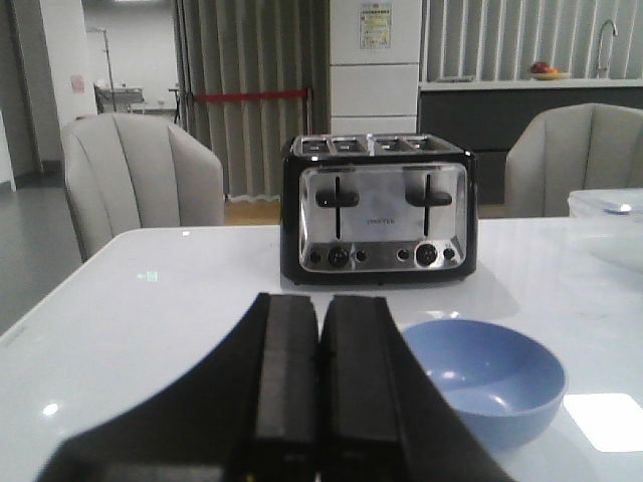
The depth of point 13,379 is 46.9 cm.
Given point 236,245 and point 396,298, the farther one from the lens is point 236,245.
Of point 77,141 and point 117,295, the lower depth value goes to point 117,295.
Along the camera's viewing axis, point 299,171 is 61.5 cm out.
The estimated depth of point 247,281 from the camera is 68.2 cm.
